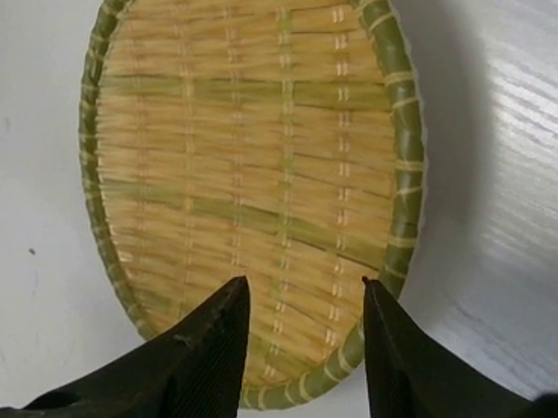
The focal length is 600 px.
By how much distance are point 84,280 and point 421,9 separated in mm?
243

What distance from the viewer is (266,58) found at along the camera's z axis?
0.202 meters

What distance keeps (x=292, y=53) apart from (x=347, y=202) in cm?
5.2

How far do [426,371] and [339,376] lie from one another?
94mm

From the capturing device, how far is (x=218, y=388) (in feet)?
0.370

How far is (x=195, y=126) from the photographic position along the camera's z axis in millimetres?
234

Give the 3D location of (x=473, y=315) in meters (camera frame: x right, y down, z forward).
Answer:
(0.056, 0.031, 0.167)

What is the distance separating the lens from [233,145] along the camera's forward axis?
22.1 centimetres

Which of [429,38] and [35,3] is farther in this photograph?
[35,3]

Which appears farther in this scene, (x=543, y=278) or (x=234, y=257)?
(x=234, y=257)

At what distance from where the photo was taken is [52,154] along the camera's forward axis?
0.347 m

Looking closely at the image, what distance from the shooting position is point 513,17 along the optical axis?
0.150 m

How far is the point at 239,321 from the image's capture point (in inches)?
5.38

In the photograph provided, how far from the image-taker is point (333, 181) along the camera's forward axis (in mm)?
183

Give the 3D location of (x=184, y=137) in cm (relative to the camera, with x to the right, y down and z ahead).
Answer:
(-3.7, -2.8, 23.9)

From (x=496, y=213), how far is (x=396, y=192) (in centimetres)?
2.9

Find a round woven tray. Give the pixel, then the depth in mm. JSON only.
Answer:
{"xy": [248, 158], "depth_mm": 216}

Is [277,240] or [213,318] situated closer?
[213,318]
